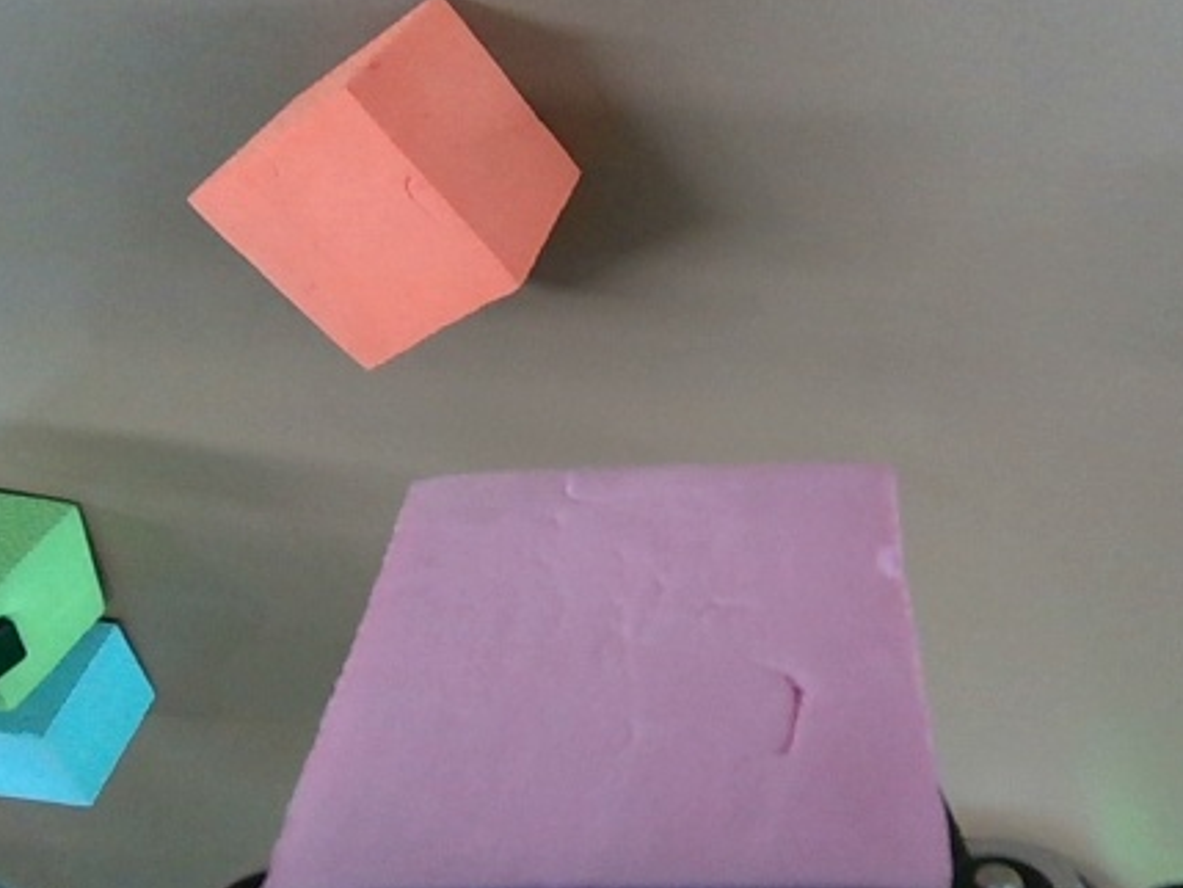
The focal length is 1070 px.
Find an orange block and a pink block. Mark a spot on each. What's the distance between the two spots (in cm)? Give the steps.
Orange block: pixel (398, 197), depth ≈ 24.7 cm
Pink block: pixel (619, 790), depth ≈ 10.0 cm
Difference in the image plane ≈ 10.6 cm
Depth difference = 24.7 - 10.0 = 14.7 cm
Total distance = √(difference in the image plane² + depth difference²) = √(10.6² + 14.7²) = 18.1 cm
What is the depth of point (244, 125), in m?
0.31
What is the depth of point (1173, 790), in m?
0.46
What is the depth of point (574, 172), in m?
0.30
